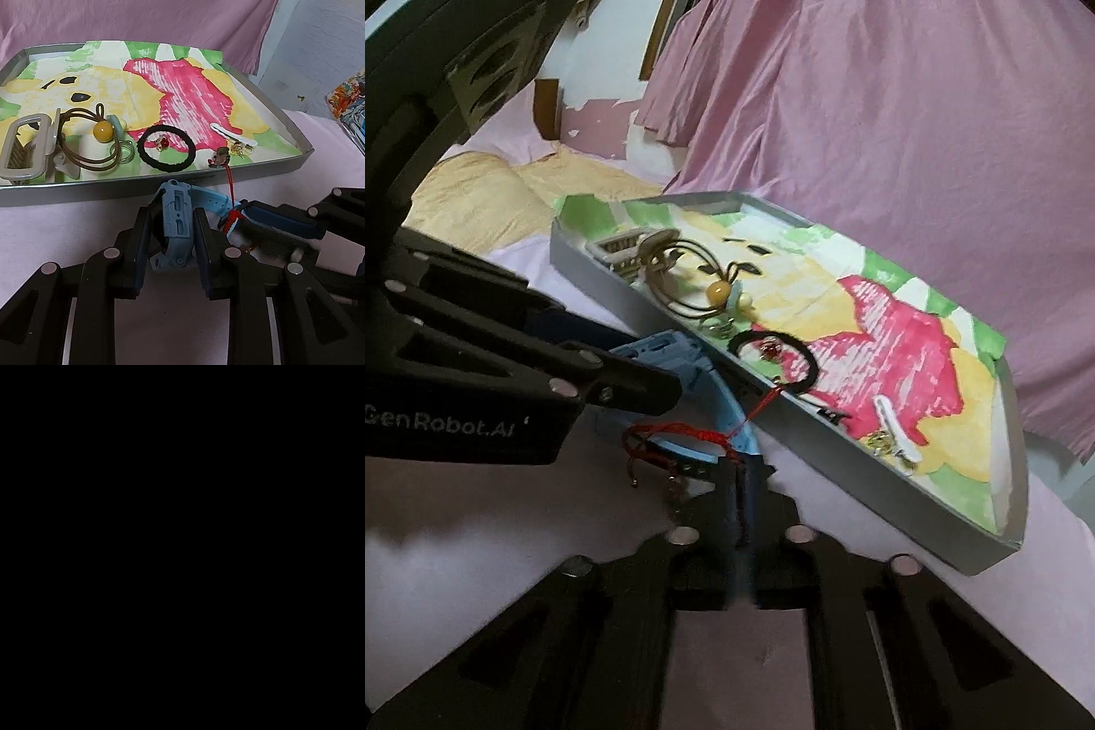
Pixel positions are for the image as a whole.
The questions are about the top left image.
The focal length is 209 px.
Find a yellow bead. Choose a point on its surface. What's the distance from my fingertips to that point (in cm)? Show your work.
Where the fingertips would meet: at (171, 215), depth ≈ 13.1 cm
Yellow bead: at (102, 131), depth ≈ 16.4 cm
Forward = object depth − fingertip depth = 16.4 − 13.1 = 3.3 cm
Right of the fingertips ≈ -5.7 cm
Down from the fingertips ≈ -5.9 cm
Straight-line distance = √(forward² + right² + down²) = √(3.3² + (-5.7)² + (-5.9)²) = 8.8 cm
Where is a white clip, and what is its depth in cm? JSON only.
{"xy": [232, 135], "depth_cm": 22.3}
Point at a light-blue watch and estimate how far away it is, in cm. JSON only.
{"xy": [177, 223], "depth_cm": 10.7}
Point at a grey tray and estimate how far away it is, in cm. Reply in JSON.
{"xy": [56, 192], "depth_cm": 11.2}
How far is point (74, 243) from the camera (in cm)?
11.6
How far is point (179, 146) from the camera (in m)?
0.196
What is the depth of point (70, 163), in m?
0.137
